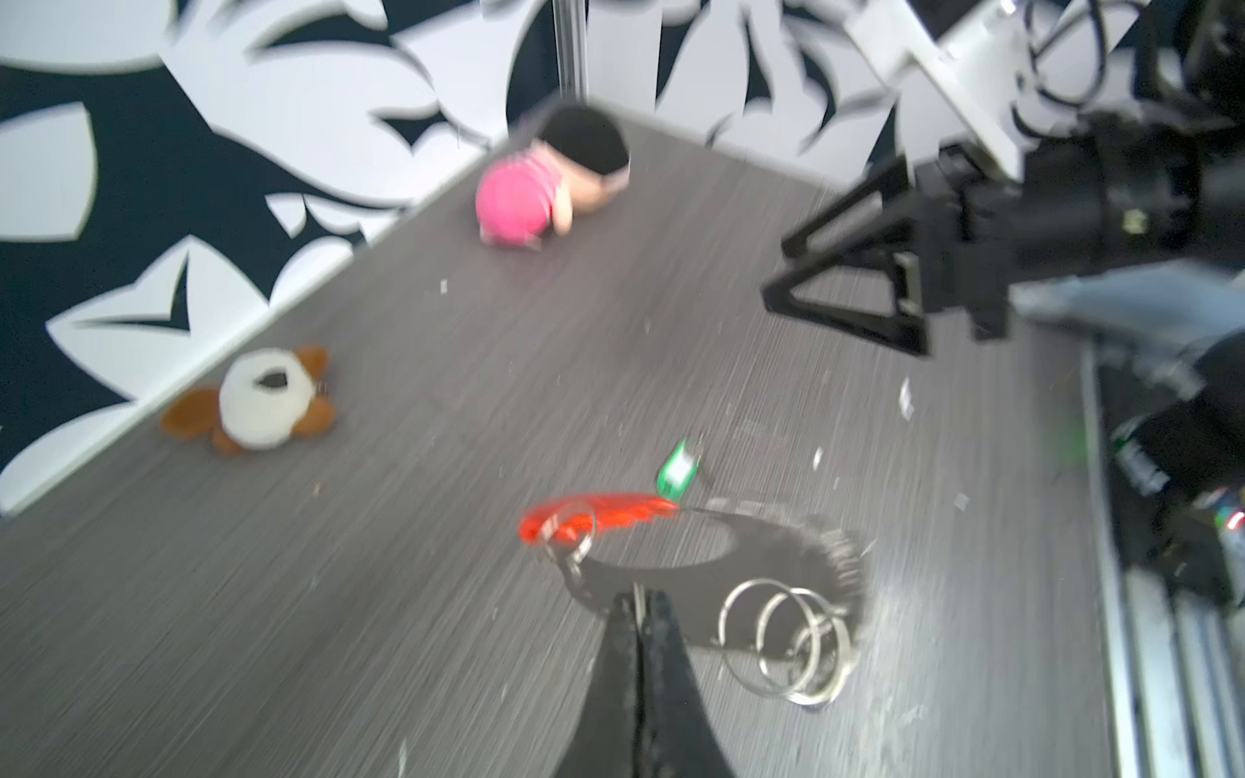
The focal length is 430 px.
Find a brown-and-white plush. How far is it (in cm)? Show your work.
Pixel: (266, 406)
Endpoints: (238, 356), (255, 450)
Size in the image = √((255 - 238)² + (450 - 356)²) = 96 px
True size ≈ 7.4 cm
Distance = focal length · true size / size in the image = 430 · 7.4 / 96 = 33.1 cm
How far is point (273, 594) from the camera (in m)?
0.29
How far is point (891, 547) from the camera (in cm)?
32.9
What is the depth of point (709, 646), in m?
0.29
